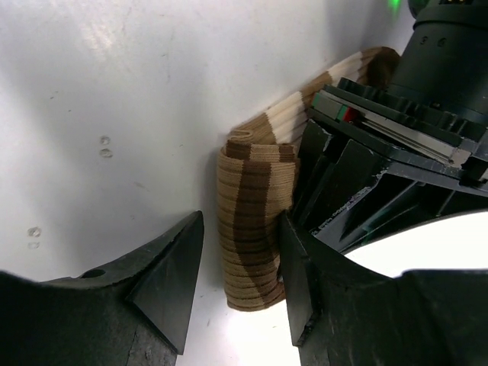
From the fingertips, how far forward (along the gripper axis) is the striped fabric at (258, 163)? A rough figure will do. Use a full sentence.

Projected onto the approach axis, the distance from the fingertips to the striped fabric at (258, 163) comes to 1 cm.

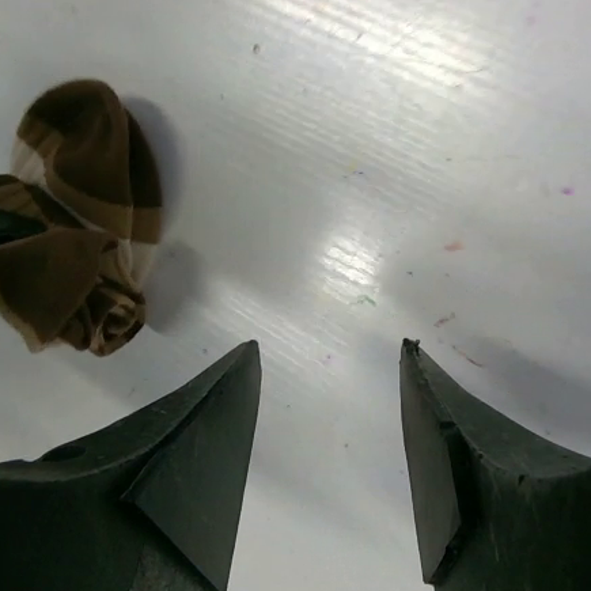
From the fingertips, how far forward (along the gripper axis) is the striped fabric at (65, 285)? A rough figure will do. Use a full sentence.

Projected onto the approach axis, the distance from the fingertips to the striped fabric at (65, 285) comes to 4 cm.

